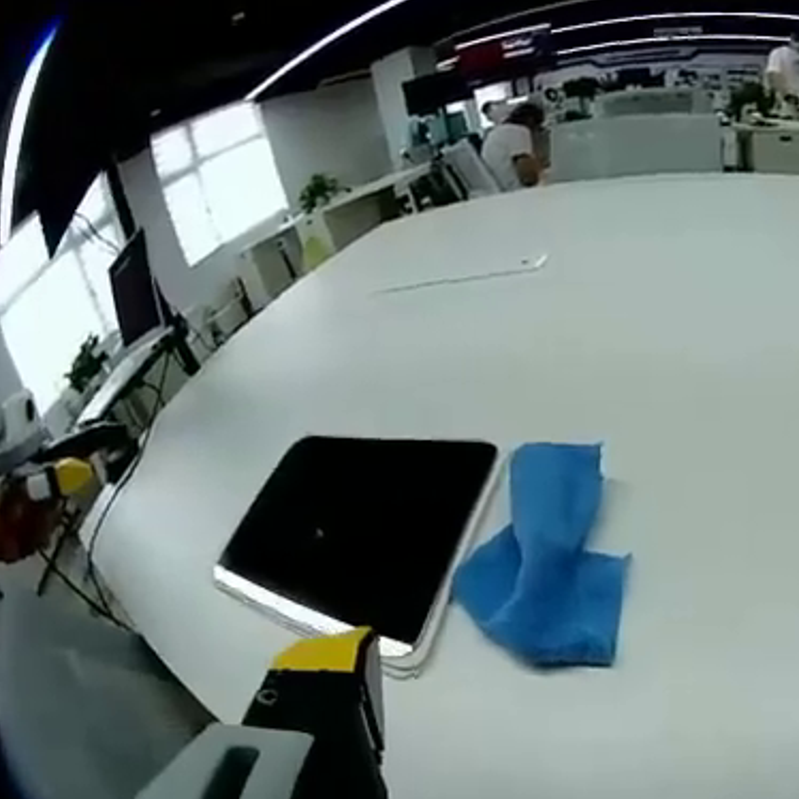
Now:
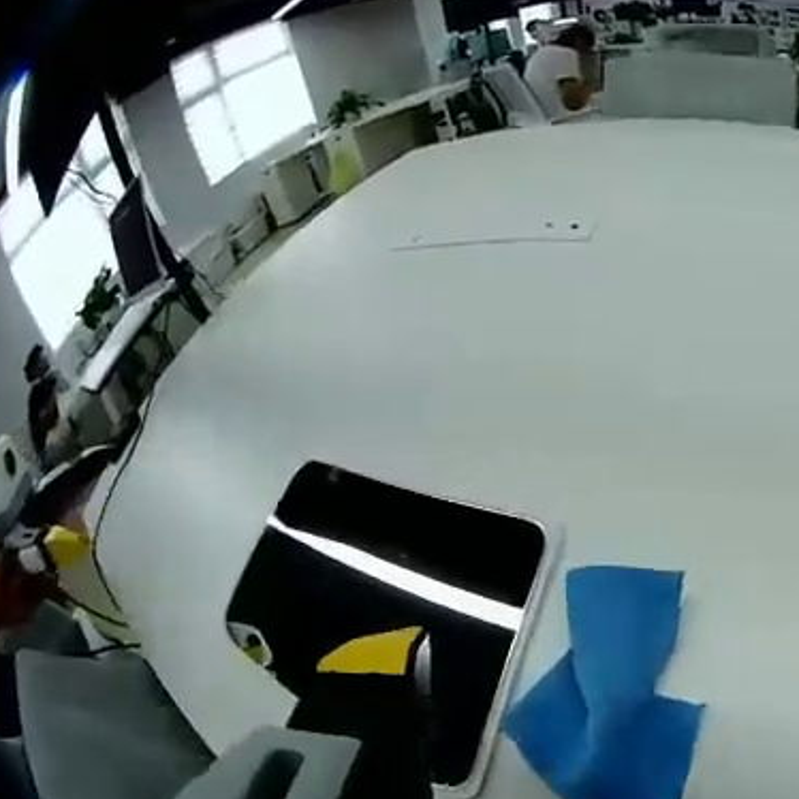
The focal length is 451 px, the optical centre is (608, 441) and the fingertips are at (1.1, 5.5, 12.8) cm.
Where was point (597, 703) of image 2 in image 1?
[529, 555]
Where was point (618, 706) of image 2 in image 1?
[548, 556]
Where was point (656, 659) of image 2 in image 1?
[582, 515]
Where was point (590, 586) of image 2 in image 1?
[525, 460]
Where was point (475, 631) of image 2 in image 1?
[430, 531]
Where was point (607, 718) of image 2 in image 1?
[538, 566]
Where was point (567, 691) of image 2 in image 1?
[506, 553]
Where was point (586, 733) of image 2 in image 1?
[519, 581]
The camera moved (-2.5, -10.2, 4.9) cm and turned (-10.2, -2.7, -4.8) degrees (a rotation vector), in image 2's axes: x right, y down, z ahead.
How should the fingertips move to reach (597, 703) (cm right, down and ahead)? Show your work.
In image 1: (529, 555)
Lens distortion: too large to triangulate
Depth by eye ≈ 16.9 cm
Right of the camera ≈ -0.5 cm
Down from the camera ≈ 11.2 cm
From the fingertips = (right, down, depth) − fingertips = (-0.5, 11.2, 16.9) − (1.1, 5.5, 12.8) = (-1.6, 5.7, 4.1) cm
If I closed now, would that point be between the fingertips? no
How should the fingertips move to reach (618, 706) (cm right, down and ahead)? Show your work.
In image 1: (548, 556)
Lens distortion: too large to triangulate
Depth by eye ≈ 16.9 cm
Right of the camera ≈ 0.4 cm
Down from the camera ≈ 11.4 cm
From the fingertips = (right, down, depth) − fingertips = (0.4, 11.4, 16.9) − (1.1, 5.5, 12.8) = (-0.7, 5.9, 4.1) cm
If I closed now, would that point be between the fingertips? no
